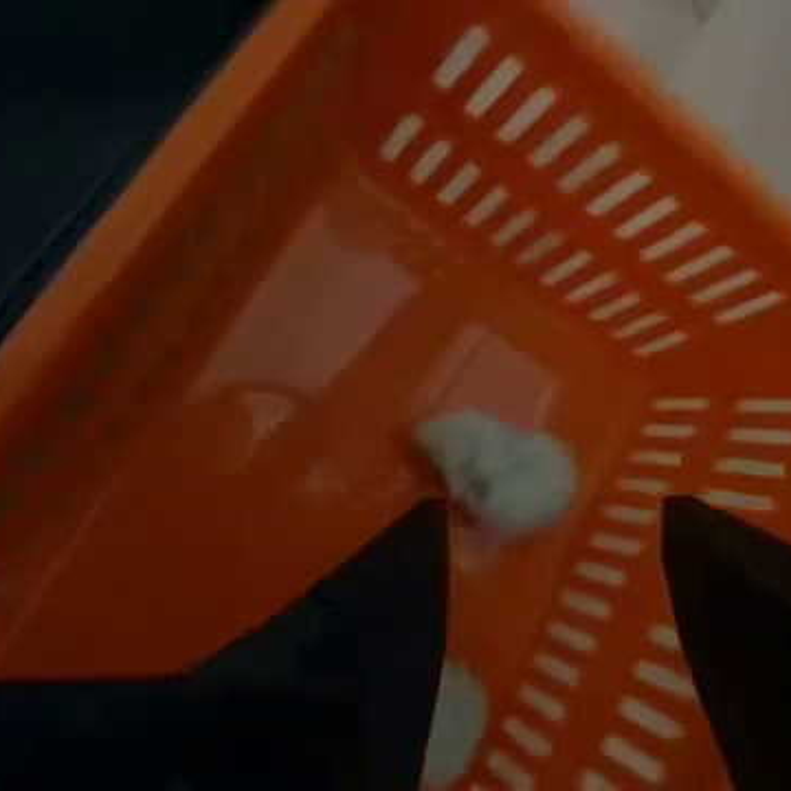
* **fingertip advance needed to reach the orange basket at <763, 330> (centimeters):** 4
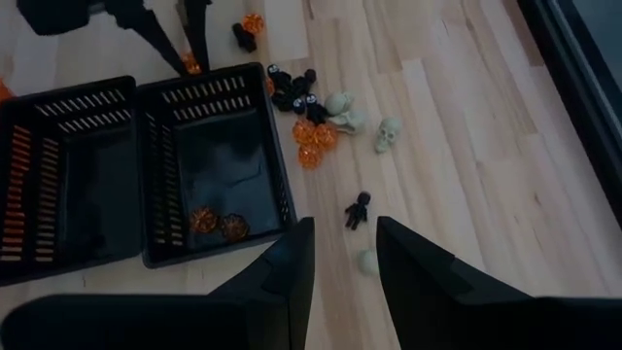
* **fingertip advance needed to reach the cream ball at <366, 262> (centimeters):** 13
